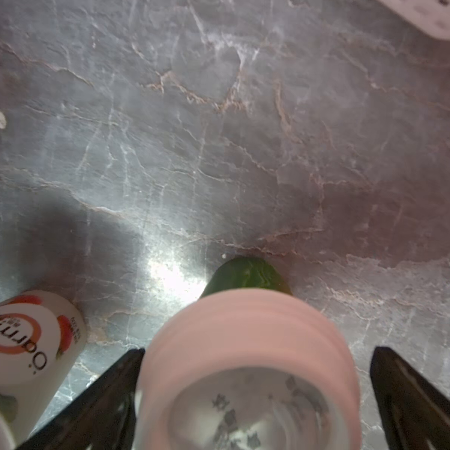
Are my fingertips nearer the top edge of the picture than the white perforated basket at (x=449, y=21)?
no
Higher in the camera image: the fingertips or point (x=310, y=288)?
point (x=310, y=288)
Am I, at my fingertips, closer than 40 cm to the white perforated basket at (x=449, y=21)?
yes
